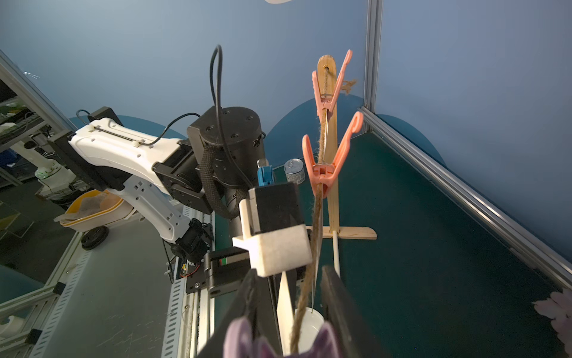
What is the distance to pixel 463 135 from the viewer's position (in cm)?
51.1

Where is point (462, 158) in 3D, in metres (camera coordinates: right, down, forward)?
(0.472, -0.023, 0.536)

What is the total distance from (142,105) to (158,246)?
44.6cm

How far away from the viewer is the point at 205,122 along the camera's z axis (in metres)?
0.219

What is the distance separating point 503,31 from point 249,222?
56.7 centimetres

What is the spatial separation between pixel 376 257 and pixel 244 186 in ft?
1.533

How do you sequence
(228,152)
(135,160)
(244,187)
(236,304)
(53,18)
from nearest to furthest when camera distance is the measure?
(236,304) < (228,152) < (244,187) < (135,160) < (53,18)

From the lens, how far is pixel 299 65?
0.676 m

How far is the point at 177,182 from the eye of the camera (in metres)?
0.261

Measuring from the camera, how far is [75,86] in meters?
0.549

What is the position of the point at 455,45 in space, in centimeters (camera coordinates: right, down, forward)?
(39.1, -26.3, 46.0)

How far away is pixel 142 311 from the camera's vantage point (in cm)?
55.8

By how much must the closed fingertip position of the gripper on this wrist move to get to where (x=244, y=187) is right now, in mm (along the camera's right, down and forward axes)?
(-49, -30, 136)

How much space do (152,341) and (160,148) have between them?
0.508 metres

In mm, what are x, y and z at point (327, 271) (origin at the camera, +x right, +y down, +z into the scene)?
(18, 43, 89)

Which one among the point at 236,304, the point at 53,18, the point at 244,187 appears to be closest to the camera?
the point at 236,304

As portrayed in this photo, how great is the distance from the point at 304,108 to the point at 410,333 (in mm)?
670

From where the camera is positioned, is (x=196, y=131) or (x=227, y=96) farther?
(x=227, y=96)

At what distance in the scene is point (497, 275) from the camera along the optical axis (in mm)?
456

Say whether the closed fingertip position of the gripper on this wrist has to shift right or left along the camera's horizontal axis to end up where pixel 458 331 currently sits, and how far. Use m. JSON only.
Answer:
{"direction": "right", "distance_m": 0.348}

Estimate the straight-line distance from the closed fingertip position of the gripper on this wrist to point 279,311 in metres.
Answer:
0.081

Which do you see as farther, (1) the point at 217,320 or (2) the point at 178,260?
(2) the point at 178,260

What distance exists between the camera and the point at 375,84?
0.766 meters

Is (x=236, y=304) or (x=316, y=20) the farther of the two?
(x=316, y=20)

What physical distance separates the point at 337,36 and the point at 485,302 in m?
0.755

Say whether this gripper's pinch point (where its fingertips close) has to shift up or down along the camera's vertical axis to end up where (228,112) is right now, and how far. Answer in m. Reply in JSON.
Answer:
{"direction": "up", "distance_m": 0.107}

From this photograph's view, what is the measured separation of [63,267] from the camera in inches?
27.19
